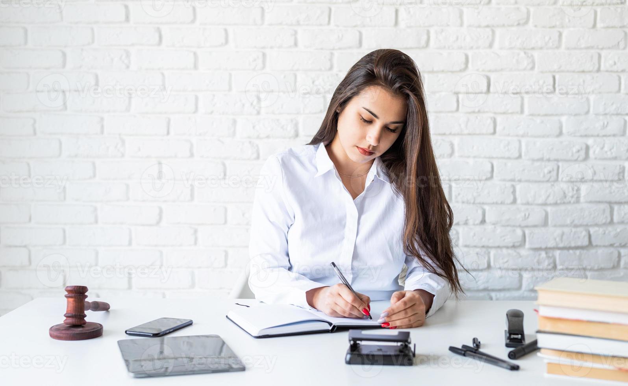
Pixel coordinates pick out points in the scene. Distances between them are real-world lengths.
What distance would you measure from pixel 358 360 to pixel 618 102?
1732mm

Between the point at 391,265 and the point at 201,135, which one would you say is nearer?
the point at 391,265

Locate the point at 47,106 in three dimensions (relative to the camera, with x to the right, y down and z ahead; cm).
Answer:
(-106, -34, 220)

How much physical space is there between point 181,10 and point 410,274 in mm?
1349

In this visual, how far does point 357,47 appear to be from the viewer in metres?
2.17

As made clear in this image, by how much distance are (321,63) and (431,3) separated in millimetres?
485

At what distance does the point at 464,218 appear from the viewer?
7.26ft

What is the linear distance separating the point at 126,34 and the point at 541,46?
1634 millimetres

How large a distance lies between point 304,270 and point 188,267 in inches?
30.8

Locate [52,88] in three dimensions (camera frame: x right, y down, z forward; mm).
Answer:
(-1037, -415, 2197)

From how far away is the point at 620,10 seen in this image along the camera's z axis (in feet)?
7.06

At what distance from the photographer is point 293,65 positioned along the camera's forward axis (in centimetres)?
217

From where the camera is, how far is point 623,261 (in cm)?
222

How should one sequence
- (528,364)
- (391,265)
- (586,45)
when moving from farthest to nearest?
(586,45), (391,265), (528,364)

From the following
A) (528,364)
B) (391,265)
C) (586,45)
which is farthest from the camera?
(586,45)

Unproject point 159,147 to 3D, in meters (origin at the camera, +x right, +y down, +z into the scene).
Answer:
(-0.62, -0.18, 2.21)

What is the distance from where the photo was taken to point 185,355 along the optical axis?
1.03 meters

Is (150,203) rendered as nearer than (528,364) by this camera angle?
No

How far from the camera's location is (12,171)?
222 centimetres

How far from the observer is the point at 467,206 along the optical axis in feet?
7.24

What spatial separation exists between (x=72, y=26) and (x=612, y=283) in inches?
81.3

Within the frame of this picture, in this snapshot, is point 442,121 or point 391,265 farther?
point 442,121

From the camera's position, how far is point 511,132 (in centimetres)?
219
